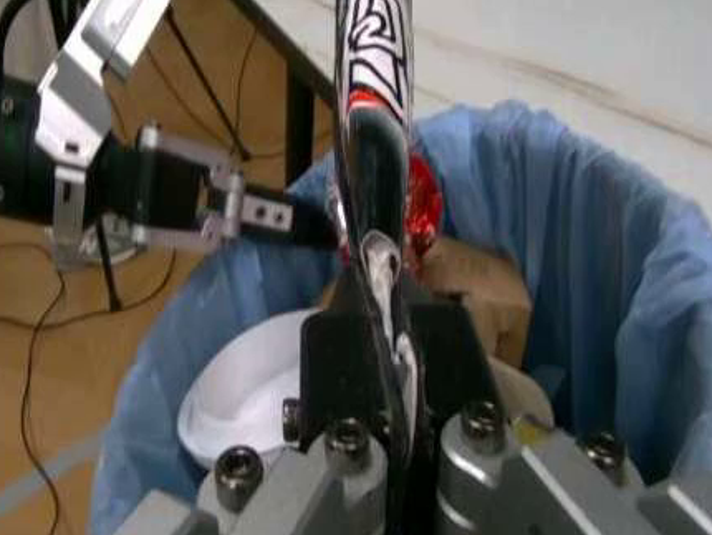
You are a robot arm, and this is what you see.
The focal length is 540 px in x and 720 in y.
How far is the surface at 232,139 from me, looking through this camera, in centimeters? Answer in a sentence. The surface at 232,139 appears at a camera distance of 179 cm.
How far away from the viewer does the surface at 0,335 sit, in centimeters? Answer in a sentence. The surface at 0,335 has a depth from the camera of 141 cm.
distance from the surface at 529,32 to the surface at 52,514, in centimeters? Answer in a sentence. distance from the surface at 529,32 to the surface at 52,514 is roughly 119 cm
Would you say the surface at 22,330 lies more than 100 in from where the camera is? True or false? false
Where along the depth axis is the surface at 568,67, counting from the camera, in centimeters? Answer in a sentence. From where the picture was taken, the surface at 568,67 is about 49 cm away.
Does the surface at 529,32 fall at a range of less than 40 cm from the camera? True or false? false
